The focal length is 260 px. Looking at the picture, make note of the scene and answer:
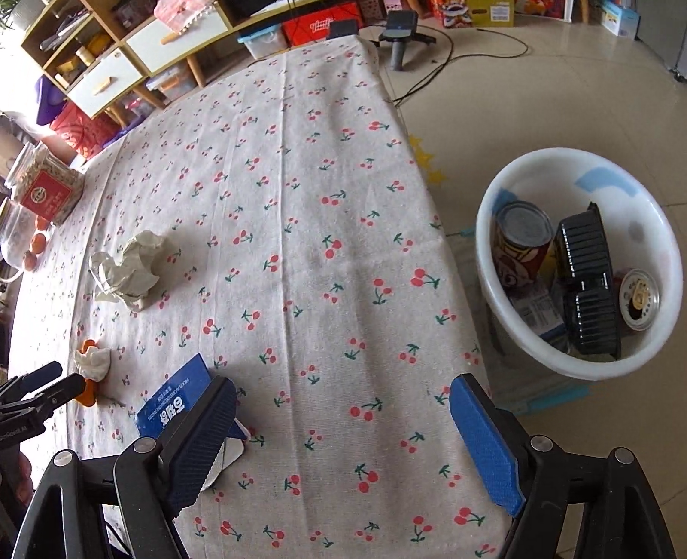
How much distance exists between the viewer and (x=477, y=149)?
1.675 feet

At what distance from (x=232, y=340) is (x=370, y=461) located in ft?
0.390

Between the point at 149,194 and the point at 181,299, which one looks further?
the point at 149,194

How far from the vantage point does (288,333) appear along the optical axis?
0.186m

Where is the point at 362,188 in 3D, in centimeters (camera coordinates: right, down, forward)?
(1.5, -7.2, 21.2)

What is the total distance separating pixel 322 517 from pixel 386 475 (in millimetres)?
47

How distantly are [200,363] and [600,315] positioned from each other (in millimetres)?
268

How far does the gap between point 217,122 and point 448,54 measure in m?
0.736

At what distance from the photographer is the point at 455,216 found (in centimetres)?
48.1

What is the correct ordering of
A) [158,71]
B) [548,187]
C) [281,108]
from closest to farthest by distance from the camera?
[548,187] < [281,108] < [158,71]

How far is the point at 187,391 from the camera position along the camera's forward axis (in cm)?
17.0

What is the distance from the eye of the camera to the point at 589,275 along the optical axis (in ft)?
0.495

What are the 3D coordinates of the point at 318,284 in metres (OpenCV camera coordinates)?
(-0.015, -0.002, 0.193)

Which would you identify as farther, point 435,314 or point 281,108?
point 281,108

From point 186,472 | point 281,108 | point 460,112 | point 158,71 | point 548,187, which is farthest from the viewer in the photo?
point 158,71

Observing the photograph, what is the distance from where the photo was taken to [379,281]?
0.184 m

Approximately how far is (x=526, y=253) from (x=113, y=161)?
60.6 centimetres

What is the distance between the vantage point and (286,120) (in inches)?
10.40

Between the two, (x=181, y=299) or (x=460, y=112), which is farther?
(x=460, y=112)

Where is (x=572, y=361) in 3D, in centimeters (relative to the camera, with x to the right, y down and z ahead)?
(14.4, 4.7, 14.4)

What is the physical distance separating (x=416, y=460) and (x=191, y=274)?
21.3 centimetres

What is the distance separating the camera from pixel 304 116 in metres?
0.260

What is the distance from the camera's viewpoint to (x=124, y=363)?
21.8 centimetres
